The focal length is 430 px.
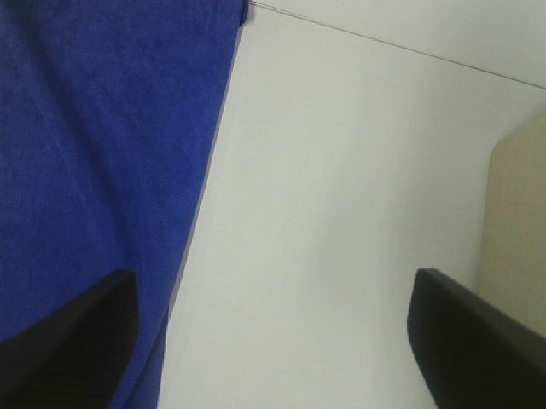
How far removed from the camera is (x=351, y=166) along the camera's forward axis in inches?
15.59

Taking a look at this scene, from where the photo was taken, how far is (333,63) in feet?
1.313

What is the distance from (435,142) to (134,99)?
280 mm

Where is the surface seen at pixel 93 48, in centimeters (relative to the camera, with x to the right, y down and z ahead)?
(-16.1, -12.7, 38.6)

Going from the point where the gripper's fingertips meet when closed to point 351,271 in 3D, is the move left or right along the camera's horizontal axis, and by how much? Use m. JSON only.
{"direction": "right", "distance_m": 0.071}

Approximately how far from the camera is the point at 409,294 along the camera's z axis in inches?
15.47

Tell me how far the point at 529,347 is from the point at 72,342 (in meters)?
0.086

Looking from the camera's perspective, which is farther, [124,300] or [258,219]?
[258,219]

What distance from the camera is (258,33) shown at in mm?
399

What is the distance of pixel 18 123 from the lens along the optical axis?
1.234 feet

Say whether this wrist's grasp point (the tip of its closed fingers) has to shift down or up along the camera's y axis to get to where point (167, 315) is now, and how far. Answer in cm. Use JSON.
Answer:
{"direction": "down", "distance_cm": 7.9}

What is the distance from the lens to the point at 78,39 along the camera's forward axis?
1.264ft

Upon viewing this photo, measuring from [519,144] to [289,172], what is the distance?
197 millimetres

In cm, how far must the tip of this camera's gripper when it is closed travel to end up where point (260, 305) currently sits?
27.3

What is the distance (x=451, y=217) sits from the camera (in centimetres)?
39.9

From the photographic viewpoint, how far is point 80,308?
0.303 ft

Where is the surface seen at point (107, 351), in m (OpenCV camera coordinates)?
(-0.038, 0.037, 0.100)

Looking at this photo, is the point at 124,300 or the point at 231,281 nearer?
the point at 124,300

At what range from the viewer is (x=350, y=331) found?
1.270 feet

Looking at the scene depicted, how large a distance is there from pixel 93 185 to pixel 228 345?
18.5 centimetres

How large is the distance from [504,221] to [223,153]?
0.834ft

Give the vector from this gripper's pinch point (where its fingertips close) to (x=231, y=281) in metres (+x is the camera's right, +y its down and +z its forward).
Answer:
(-0.037, 0.051, 0.262)

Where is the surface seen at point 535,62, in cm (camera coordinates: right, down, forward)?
(25.0, -12.1, 41.1)

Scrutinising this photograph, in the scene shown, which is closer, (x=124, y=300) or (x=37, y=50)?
(x=124, y=300)

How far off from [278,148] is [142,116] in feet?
0.412
